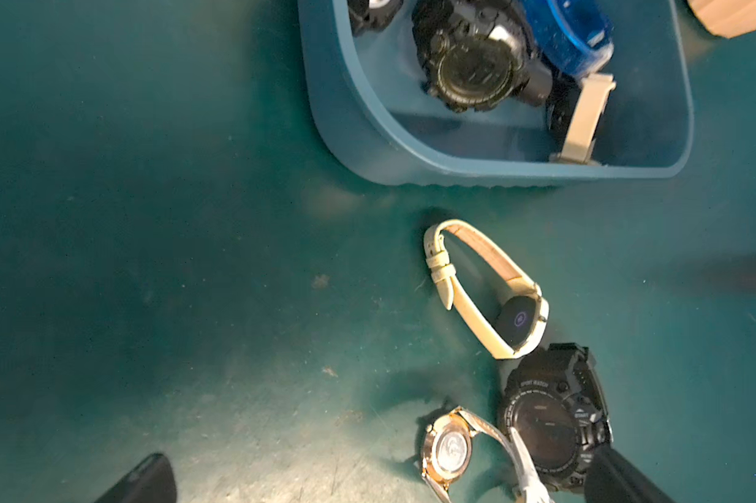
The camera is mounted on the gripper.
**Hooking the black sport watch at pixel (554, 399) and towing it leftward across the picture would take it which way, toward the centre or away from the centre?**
toward the centre

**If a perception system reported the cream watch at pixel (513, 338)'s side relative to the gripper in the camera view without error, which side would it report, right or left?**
right

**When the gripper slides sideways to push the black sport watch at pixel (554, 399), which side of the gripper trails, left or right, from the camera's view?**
left

